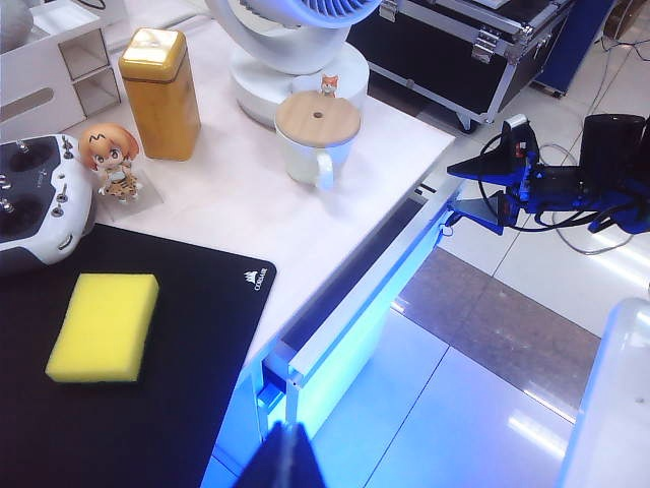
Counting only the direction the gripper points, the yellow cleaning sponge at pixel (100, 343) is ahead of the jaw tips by 0.243 m.
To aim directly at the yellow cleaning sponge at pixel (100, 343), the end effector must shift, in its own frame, down.
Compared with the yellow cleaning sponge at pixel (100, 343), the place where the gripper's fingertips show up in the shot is lower.
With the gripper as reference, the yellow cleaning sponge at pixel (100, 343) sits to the left.
